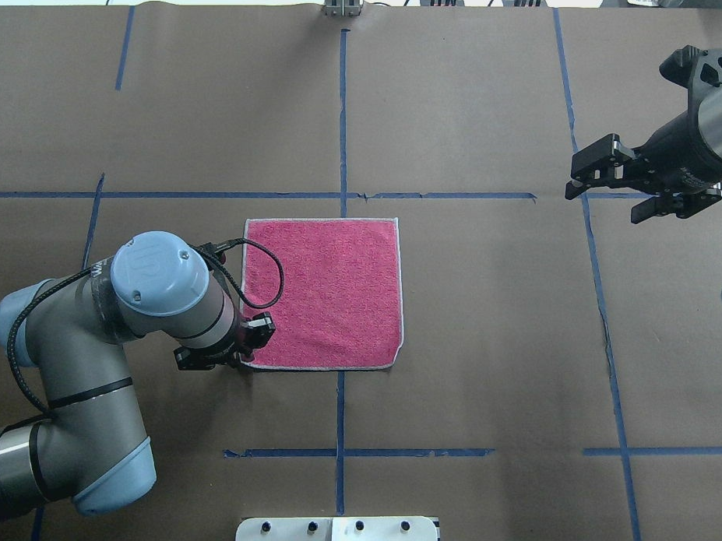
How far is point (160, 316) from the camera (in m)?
0.50
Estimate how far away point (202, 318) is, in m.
0.54
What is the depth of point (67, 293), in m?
0.49
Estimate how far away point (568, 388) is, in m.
0.79
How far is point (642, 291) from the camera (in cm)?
84.2
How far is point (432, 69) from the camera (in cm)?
98.7
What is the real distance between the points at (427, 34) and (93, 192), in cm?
65.7
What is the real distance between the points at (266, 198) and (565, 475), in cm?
60.8
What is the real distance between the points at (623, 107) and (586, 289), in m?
0.36
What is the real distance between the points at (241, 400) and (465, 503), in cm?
34.0
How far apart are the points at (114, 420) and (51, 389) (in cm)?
6.3
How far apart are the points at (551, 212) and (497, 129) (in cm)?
17.5
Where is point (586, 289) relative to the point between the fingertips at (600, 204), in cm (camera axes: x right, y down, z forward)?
6.1, 11.2, 18.5
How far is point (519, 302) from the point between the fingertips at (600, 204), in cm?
22.5
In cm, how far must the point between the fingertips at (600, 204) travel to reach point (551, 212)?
23.5
